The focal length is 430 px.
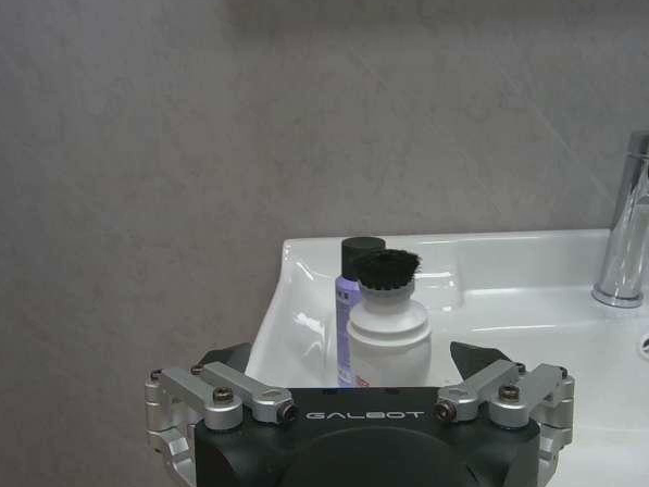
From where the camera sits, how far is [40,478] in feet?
2.214

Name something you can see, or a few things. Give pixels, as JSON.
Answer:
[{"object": "black cap", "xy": [360, 250]}]

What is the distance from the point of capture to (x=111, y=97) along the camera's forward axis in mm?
512

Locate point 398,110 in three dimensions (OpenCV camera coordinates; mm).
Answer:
(87, -157, 505)

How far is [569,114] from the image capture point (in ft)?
1.646

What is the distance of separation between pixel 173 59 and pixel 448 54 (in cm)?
31.8

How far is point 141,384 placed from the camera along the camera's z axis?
0.623m

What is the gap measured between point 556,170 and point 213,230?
17.13 inches

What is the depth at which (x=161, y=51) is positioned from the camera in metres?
0.497

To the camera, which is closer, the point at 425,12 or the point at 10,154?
the point at 425,12

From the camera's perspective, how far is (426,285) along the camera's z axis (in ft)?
1.629

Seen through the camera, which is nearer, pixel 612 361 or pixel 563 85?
pixel 612 361

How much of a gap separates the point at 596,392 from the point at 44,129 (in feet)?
2.303

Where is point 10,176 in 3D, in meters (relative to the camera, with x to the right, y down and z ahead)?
(-0.399, -0.085, 0.541)

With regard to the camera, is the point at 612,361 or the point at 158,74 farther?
the point at 158,74

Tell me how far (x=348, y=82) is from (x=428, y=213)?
0.186 meters

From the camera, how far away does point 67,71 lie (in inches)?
19.94

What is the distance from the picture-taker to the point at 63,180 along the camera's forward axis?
0.541m
